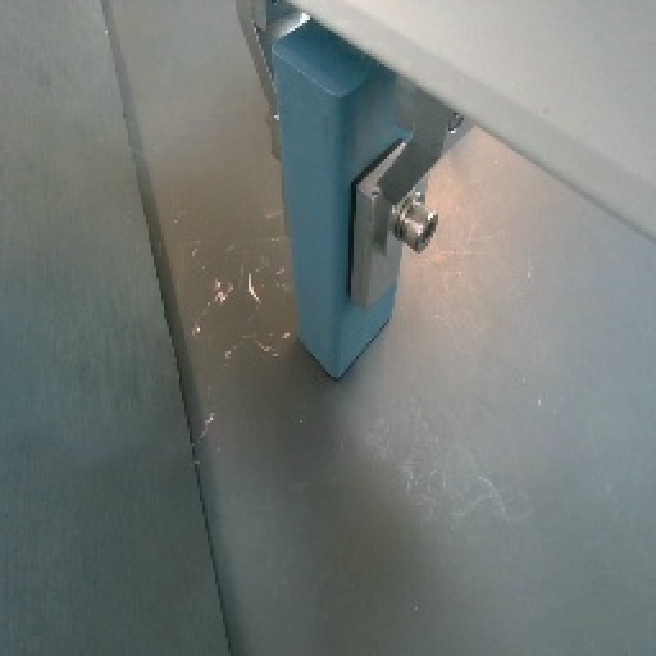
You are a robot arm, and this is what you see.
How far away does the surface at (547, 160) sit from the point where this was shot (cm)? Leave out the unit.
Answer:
6.3
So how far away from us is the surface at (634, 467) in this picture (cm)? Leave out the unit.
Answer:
16.5
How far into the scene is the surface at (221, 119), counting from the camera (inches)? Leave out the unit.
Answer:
9.5
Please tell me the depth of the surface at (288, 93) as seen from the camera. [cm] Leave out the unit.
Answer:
10.9
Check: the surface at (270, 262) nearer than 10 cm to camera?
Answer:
nope
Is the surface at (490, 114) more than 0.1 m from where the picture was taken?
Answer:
nope
